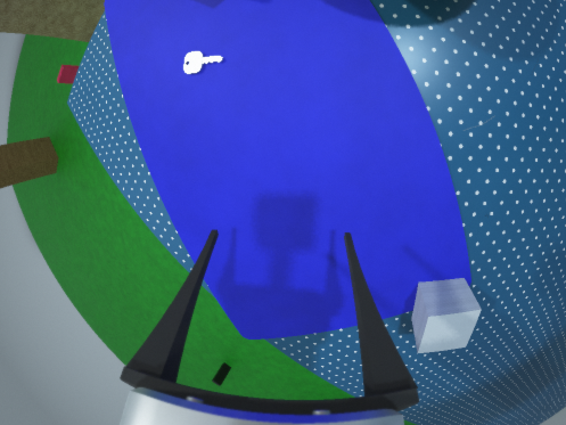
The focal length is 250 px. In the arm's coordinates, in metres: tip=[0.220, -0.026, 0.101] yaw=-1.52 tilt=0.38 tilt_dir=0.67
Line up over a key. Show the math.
Key: pixel (198, 62)
Going straight down, the gripper lands at: (301, 204)
Offset right in the image ≈ -0.085 m
Offset up in the image ≈ 0.112 m
Image right, in the arm's axes = (cos(yaw), sin(yaw)) = (cos(-1.52), sin(-1.52)) = (0.051, -0.999)
Image up, in the arm's axes = (-sin(yaw), cos(yaw)) = (0.999, 0.051)
Move = offset right · image right + offset up · image up = -0.085 · (0.051, -0.999) + 0.112 · (0.999, 0.051) = (0.108, 0.091) m
New position = tip + move = (0.220, -0.026) + (0.108, 0.091) = (0.328, 0.065) m
Distance to move = √(0.108² + 0.091²) = 0.141 m
Lined up before moving (within 0.02 m)? 0.141 ≥ 0.02, so no
